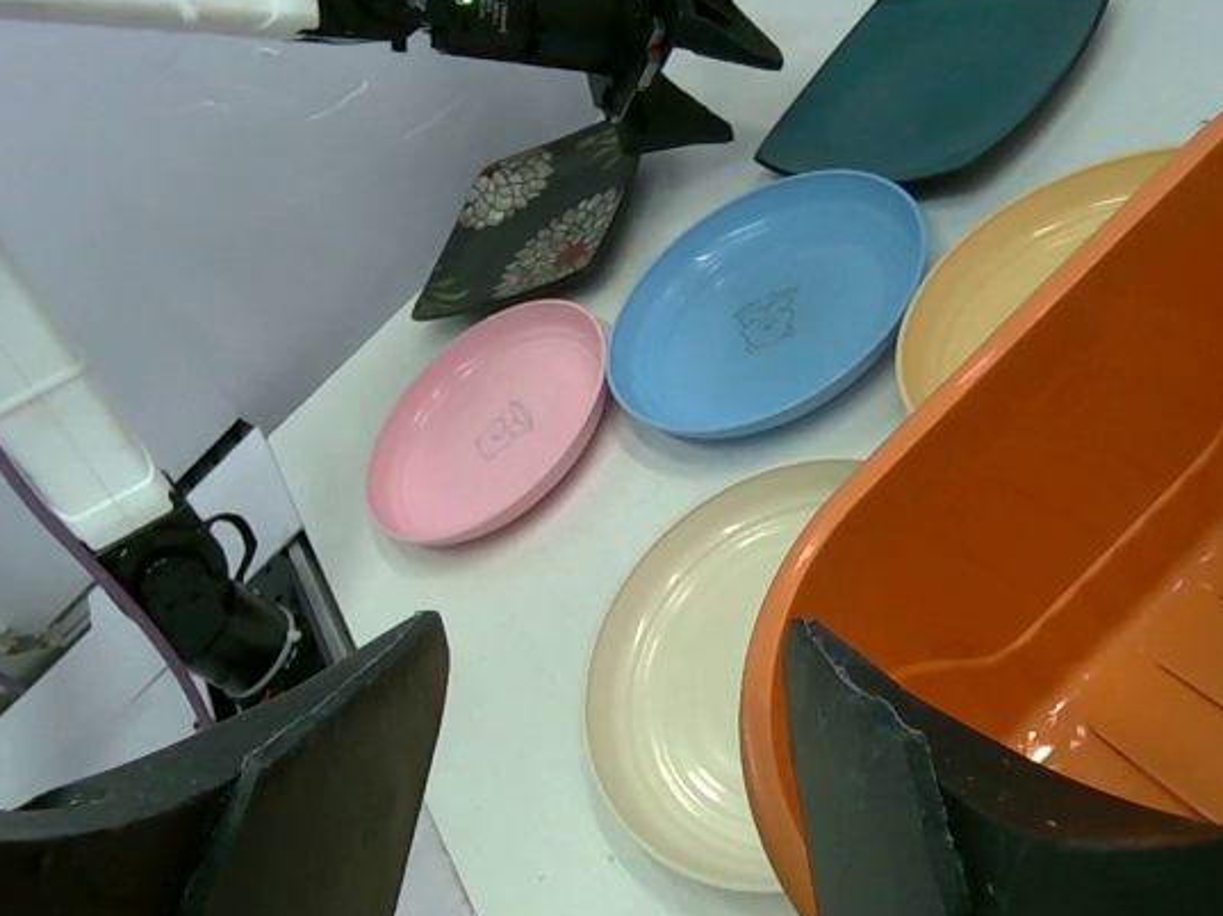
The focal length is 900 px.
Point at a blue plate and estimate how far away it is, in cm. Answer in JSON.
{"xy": [780, 295], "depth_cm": 53.3}
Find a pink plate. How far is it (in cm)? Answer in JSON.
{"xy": [497, 418], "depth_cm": 61.7}
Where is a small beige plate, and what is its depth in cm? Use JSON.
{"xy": [982, 281], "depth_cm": 44.6}
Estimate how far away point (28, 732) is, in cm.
74.3
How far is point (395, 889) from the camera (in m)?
0.12
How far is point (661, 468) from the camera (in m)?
0.51
